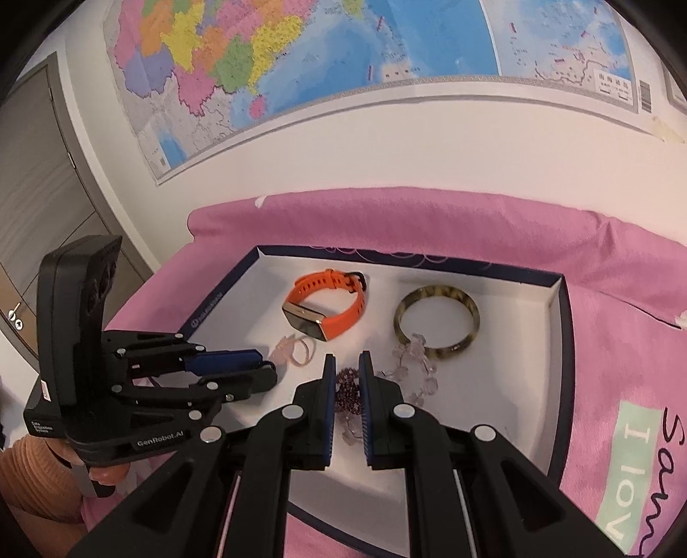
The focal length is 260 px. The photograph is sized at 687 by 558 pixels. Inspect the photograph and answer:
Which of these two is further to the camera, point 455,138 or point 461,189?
point 461,189

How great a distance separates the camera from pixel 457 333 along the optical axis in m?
0.169

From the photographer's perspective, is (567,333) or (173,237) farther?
(173,237)

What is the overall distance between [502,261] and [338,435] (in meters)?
0.212

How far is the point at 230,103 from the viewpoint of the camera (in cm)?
26.8

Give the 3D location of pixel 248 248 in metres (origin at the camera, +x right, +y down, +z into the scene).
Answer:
(-0.143, -0.073, 0.368)

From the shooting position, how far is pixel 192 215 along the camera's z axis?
49.6 cm

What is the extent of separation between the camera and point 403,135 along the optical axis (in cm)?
21.7

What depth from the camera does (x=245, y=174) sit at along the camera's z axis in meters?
0.364

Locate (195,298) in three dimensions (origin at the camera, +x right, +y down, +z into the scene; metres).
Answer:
(-0.199, 0.002, 0.309)

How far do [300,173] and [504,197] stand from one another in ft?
0.811

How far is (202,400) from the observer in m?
0.121

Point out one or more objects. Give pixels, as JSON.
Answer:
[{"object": "purple bracelet", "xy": [347, 386]}, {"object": "map", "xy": [343, 64]}, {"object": "grey door", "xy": [38, 193]}]

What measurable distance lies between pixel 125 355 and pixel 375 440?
0.560 ft

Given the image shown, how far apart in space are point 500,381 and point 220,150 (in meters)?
0.471

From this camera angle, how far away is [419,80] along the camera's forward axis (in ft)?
0.542

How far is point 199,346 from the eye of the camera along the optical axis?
17.5 centimetres

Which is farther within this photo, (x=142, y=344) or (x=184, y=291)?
(x=184, y=291)
